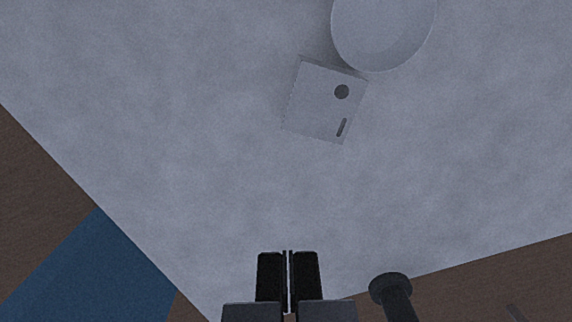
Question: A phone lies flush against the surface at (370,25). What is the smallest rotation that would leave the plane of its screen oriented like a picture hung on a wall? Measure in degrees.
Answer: 90 deg

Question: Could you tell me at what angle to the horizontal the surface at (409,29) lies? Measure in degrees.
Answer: 41 deg

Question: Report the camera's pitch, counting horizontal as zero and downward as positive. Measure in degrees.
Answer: 62 deg

